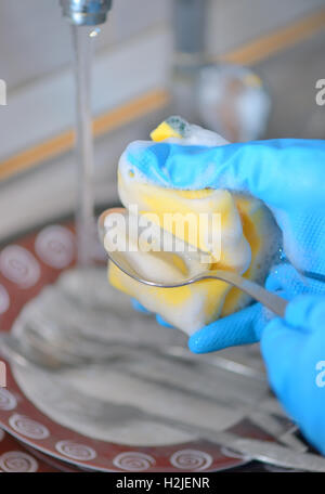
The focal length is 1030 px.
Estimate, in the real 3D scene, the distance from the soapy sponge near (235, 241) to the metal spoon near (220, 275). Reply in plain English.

The distance is about 2.0 cm.

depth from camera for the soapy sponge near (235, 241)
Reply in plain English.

Its depth is about 53.8 cm.

